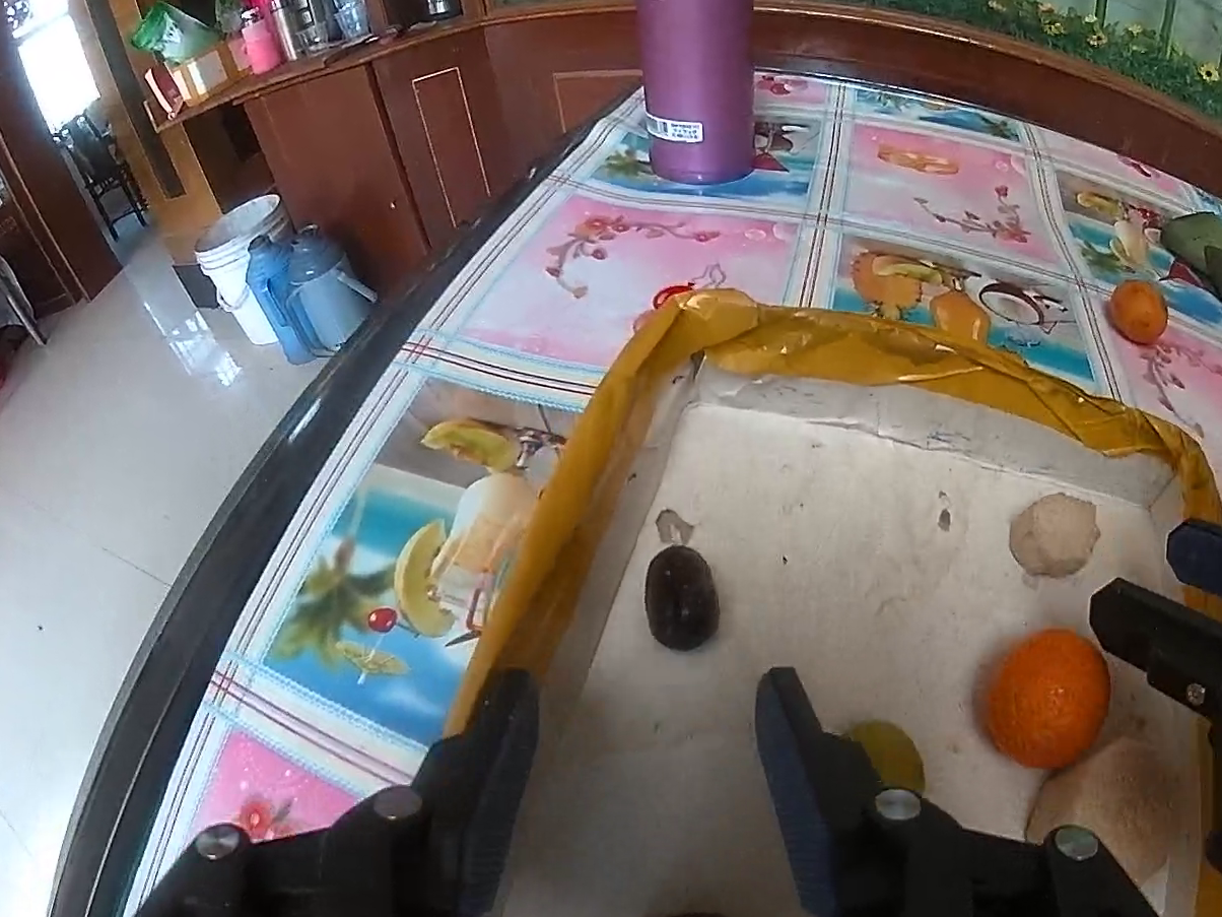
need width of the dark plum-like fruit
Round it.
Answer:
Approximately 2 cm
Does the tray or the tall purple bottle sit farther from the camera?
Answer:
The tall purple bottle
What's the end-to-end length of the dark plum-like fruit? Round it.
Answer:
Approximately 3 cm
